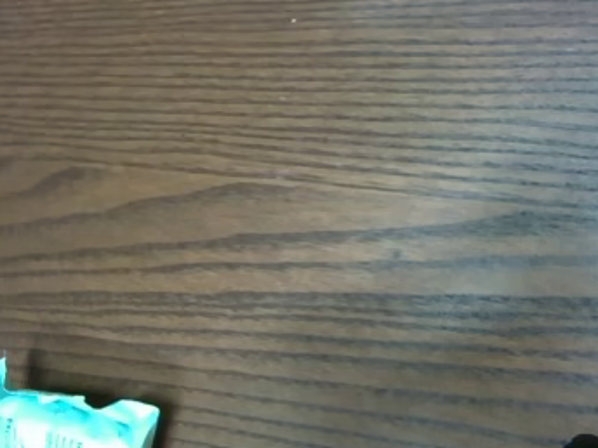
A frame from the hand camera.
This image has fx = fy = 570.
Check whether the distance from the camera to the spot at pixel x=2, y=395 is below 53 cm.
yep
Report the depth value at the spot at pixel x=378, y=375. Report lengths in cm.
Somewhere near 18.3 cm.
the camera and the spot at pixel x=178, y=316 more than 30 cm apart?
nope
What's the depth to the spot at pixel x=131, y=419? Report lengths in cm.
Somewhere near 19.6 cm.
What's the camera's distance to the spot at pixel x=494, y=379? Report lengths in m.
I'd estimate 0.169 m.
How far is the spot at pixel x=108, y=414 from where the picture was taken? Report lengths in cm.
Approximately 19.8 cm.
